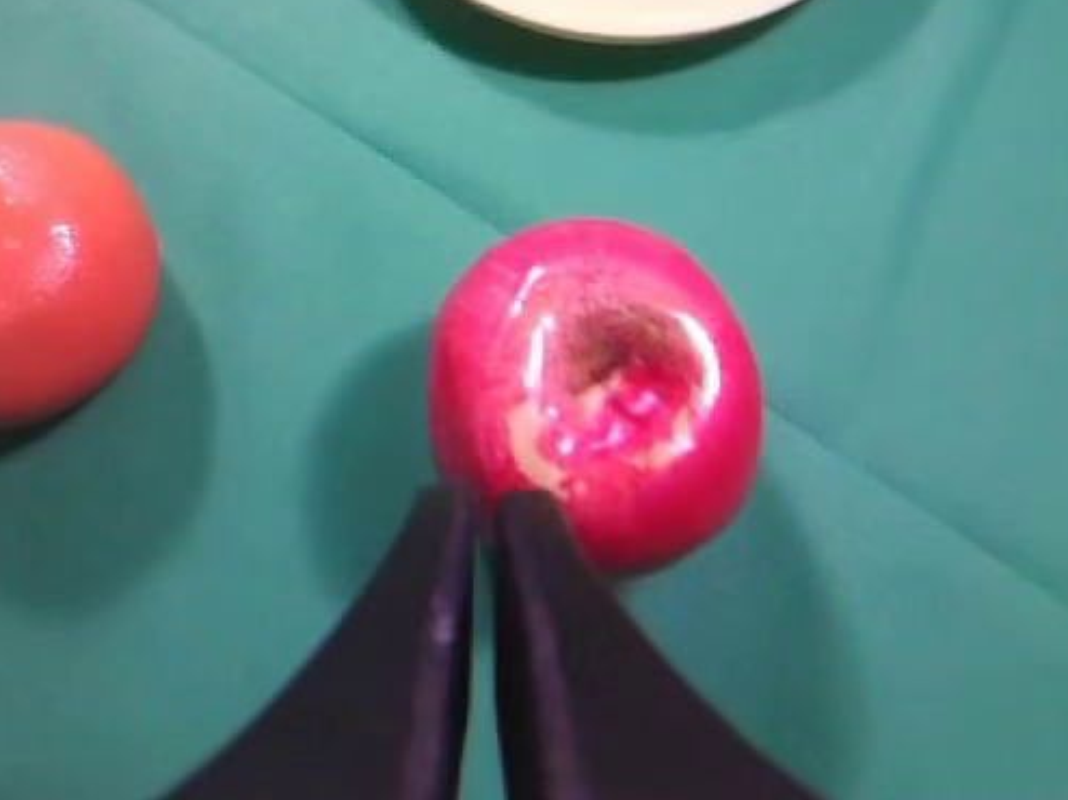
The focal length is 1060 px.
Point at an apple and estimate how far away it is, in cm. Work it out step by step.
Location: (597, 381)
Edges: (443, 302), (757, 468)
Apparent size = √((757 - 443)² + (468 - 302)²) = 355 px
True size ≈ 7.5 cm
Depth = focal length × true size / apparent size = 1060 × 7.5 / 355 = 22.4 cm
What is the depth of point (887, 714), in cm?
26.2
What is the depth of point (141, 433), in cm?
28.4
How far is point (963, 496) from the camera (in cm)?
27.8
